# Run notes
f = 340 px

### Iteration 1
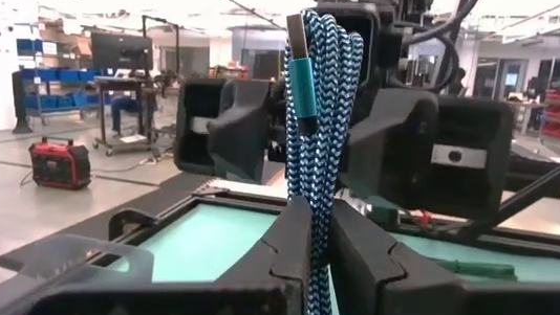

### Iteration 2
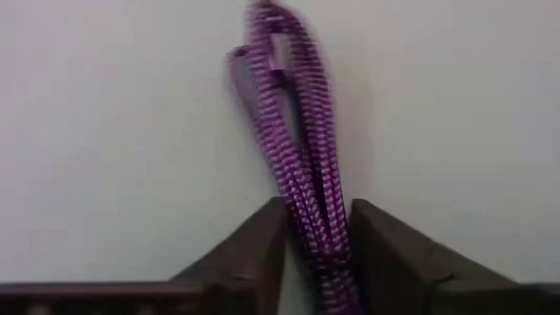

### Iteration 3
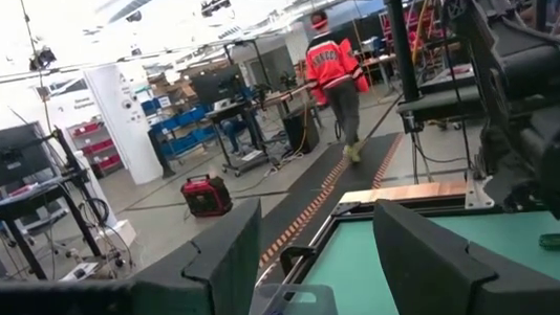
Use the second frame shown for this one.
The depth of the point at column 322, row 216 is 0.10 m.
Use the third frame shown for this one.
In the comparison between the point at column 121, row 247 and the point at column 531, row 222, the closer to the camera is the point at column 531, row 222.
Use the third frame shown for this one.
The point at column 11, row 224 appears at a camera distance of 2.61 m.
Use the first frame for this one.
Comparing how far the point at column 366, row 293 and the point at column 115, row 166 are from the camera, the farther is the point at column 115, row 166.
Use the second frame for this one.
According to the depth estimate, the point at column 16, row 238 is 0.11 m from the camera.
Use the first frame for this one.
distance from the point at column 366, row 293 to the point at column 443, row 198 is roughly 0.11 m
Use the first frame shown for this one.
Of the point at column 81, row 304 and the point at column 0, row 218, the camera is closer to the point at column 81, row 304.
